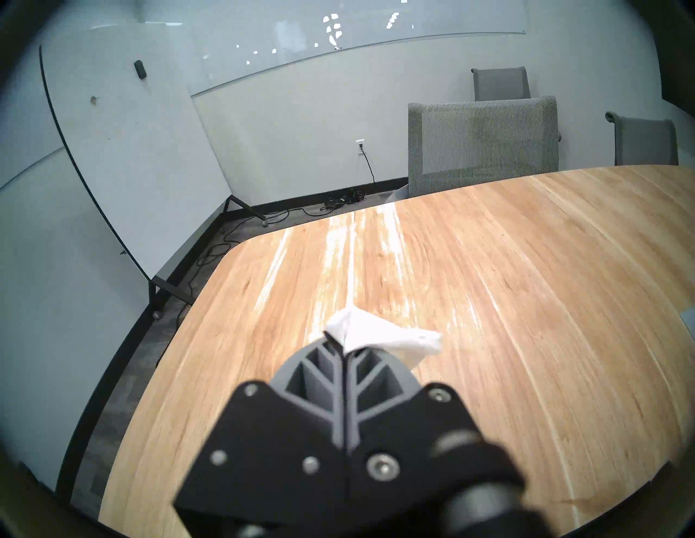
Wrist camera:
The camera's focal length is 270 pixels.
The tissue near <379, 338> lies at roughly 10 cm from the camera.
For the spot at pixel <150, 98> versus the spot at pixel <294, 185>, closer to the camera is the spot at pixel <150, 98>.
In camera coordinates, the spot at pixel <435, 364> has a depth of 30 cm.
